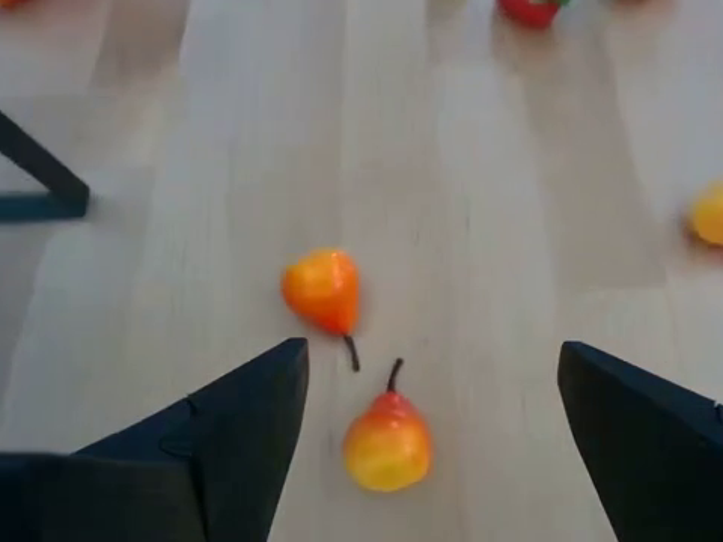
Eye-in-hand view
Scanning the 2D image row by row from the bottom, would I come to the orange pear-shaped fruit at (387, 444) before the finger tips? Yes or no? Yes.
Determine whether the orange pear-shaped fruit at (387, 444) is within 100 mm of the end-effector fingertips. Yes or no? Yes.
